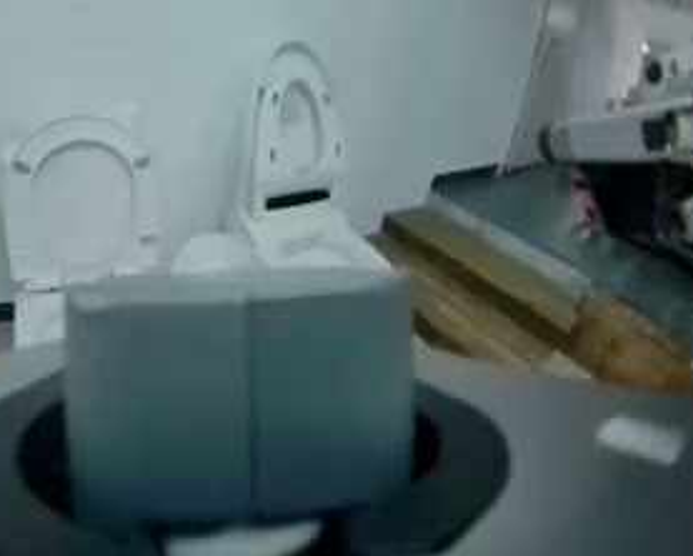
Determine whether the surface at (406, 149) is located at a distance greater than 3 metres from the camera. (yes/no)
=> no
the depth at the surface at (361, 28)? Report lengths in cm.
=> ~129.3 centimetres
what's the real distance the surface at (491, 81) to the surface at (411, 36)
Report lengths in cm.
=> ~91.5 centimetres
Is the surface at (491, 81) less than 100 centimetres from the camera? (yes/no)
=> no
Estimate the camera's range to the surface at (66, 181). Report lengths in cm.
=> ~63.6 centimetres
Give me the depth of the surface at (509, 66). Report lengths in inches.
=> ~89.1 inches
